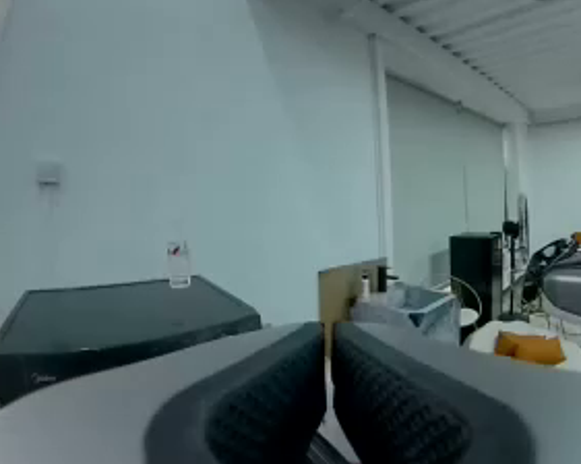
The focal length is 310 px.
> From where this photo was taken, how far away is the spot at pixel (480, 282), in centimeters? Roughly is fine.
Approx. 259 centimeters.
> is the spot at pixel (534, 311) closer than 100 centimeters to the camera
No.
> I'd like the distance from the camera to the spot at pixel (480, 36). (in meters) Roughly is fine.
Approx. 2.22 meters.
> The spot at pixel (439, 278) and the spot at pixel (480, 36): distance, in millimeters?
Approx. 2429 millimeters.
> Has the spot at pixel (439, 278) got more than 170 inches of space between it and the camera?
No.
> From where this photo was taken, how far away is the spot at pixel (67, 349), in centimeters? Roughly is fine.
Approx. 58 centimeters.
